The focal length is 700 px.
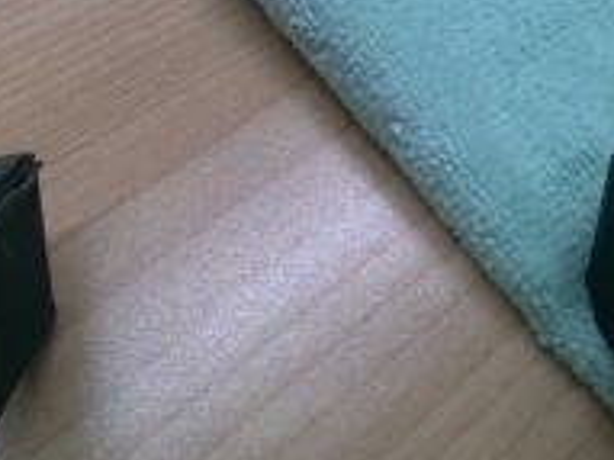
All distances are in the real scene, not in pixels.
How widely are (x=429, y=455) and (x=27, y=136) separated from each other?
7.8 centimetres

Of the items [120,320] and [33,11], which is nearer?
[120,320]

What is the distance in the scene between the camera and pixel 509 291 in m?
0.10

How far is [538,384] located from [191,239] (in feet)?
0.18

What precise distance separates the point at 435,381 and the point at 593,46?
2.18 inches

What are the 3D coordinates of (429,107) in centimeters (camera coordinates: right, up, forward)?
(1.7, 1.7, 9.9)

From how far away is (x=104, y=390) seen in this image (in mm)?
96

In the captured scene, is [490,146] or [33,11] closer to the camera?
[490,146]

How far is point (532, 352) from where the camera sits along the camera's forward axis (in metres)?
0.10

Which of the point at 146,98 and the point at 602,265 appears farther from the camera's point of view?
the point at 146,98

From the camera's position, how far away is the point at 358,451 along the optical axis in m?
0.10

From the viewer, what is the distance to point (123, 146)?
0.366 feet

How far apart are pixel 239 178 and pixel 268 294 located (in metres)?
0.02

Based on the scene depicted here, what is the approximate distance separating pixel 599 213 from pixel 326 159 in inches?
1.67

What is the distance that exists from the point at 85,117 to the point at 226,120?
0.077 feet

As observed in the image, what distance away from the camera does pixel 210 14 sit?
0.404 ft

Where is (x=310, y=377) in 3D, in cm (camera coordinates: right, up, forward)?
(0.0, -2.1, 9.9)

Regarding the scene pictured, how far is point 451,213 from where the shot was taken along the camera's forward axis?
99mm

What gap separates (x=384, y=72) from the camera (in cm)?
10.0

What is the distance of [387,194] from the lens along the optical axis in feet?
0.36

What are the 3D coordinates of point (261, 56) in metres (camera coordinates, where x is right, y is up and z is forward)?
(-0.008, 0.030, 0.120)
